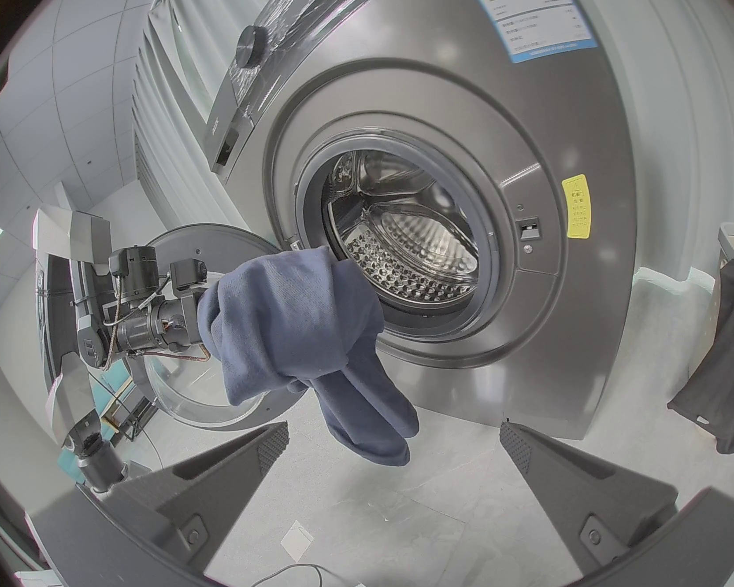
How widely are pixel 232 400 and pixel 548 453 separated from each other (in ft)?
0.60

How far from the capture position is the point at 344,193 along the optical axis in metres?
0.59

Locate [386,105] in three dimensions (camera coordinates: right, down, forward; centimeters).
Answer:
(1.4, -18.1, 18.5)

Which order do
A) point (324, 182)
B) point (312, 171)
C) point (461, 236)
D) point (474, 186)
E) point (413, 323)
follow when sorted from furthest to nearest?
point (461, 236), point (413, 323), point (324, 182), point (312, 171), point (474, 186)

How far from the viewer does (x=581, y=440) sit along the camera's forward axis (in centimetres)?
28.0

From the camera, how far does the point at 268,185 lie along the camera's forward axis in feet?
1.16

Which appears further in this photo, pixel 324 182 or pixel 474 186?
pixel 324 182

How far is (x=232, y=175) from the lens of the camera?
0.39 metres

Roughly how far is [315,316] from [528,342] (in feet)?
0.84

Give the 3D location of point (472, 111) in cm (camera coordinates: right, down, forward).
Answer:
(8.1, -15.0, 14.6)

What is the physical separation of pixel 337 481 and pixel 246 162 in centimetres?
74.5

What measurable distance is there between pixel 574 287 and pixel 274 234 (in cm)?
47.3

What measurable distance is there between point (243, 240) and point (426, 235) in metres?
0.43

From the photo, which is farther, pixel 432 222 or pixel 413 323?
pixel 432 222

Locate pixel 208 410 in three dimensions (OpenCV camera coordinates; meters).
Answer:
(-0.346, 0.243, 0.404)

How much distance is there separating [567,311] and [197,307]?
14.81 inches

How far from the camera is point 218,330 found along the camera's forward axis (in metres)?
0.16

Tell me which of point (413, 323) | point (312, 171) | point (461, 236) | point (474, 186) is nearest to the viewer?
point (474, 186)

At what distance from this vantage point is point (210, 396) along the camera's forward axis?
0.43 metres

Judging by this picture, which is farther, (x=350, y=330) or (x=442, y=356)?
(x=442, y=356)

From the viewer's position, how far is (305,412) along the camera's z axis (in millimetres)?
779

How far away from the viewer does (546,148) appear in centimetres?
12.7

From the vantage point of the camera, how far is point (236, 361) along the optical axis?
5.72 inches
